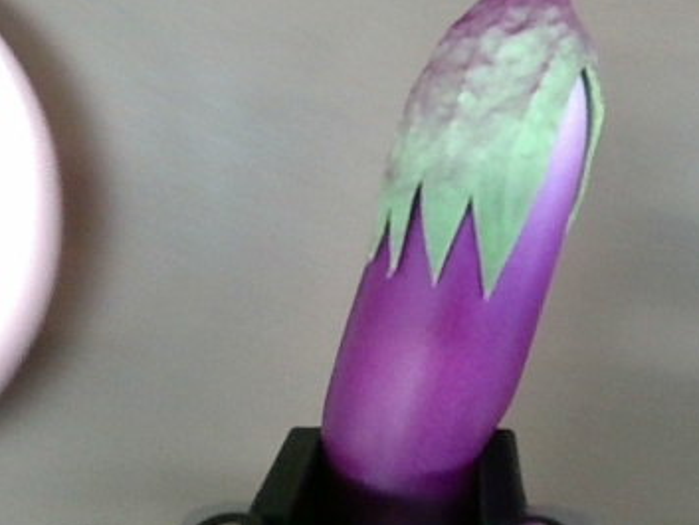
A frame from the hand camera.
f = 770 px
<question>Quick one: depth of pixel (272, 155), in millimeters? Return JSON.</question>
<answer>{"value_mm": 286}</answer>
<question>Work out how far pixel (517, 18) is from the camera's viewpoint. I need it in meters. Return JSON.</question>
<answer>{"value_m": 0.122}</answer>
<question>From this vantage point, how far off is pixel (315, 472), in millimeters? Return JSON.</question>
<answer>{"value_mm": 156}</answer>
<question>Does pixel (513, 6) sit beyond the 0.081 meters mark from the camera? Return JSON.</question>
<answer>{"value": true}</answer>
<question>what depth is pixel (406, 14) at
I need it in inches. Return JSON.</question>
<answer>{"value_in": 10.8}</answer>
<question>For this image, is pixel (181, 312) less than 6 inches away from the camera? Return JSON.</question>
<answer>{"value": false}</answer>
